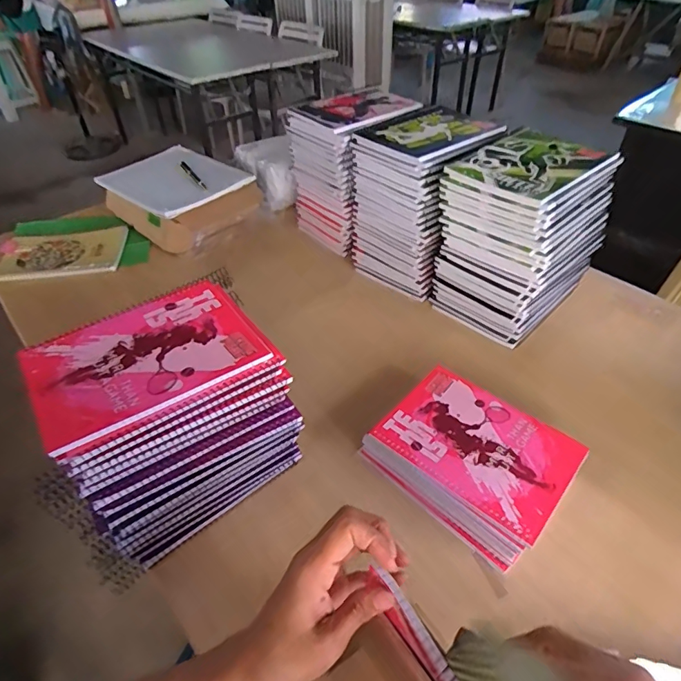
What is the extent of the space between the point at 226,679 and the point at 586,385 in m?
0.59

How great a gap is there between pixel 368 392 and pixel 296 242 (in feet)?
1.46

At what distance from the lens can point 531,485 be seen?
1.584ft

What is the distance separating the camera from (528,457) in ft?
1.67

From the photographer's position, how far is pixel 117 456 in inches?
15.42

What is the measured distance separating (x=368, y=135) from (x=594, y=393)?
0.53 m

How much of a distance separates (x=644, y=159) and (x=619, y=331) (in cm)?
173.9

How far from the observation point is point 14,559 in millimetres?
1487

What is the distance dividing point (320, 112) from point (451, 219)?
14.02 inches

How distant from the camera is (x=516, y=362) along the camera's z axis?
27.47 inches

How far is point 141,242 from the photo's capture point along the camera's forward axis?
103.2 centimetres

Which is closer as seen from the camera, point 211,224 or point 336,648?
point 336,648

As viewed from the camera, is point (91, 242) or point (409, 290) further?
point (91, 242)

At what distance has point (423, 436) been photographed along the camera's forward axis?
53.1 centimetres

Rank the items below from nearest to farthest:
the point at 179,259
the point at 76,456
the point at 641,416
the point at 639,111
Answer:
the point at 76,456, the point at 641,416, the point at 179,259, the point at 639,111

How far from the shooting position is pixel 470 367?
2.339 ft

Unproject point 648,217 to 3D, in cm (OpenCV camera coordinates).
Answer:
(140.0, -56.0, 211.1)

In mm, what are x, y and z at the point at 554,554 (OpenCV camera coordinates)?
(221, 222, 481)

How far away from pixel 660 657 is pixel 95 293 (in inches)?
39.91

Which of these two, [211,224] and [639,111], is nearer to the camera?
[211,224]

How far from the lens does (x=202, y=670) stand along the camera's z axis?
0.31m

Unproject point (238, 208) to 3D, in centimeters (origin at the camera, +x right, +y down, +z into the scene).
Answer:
(-21.8, -28.1, 99.5)

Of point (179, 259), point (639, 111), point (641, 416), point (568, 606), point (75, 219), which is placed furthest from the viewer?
point (639, 111)
